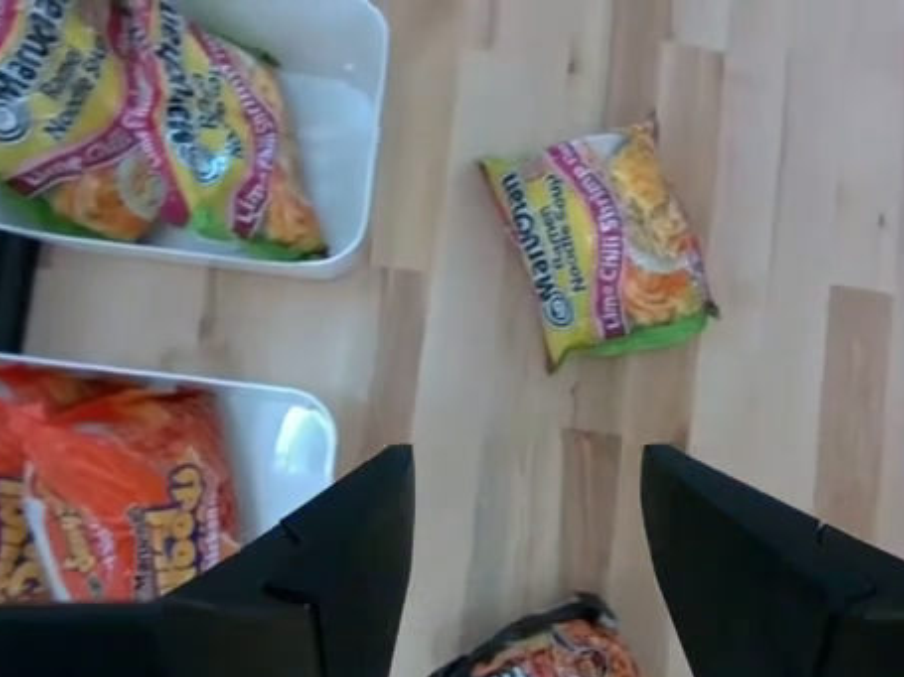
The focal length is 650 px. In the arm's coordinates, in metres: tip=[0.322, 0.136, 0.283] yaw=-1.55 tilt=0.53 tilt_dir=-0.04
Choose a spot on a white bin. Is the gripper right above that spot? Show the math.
White bin: at (324, 36)
Spot straight below the gripper: (473, 482)
Error right in the image ≈ -0.082 m
Error up in the image ≈ 0.239 m
Image right, in the arm's axes = (cos(yaw), sin(yaw)) = (cos(-1.55), sin(-1.55)) = (0.021, -1.000)
Image up, in the arm's axes = (-sin(yaw), cos(yaw)) = (1.000, 0.021)
Move = error right · image right + error up · image up = -0.082 · (0.021, -1.000) + 0.239 · (1.000, 0.021) = (0.237, 0.087) m
Goal = tip + move = (0.322, 0.136) + (0.237, 0.087) = (0.559, 0.223) m
Distance to move = √(0.237² + 0.087²) = 0.252 m
Lined up (within 0.02 m)? 0.252 ≥ 0.02, so no
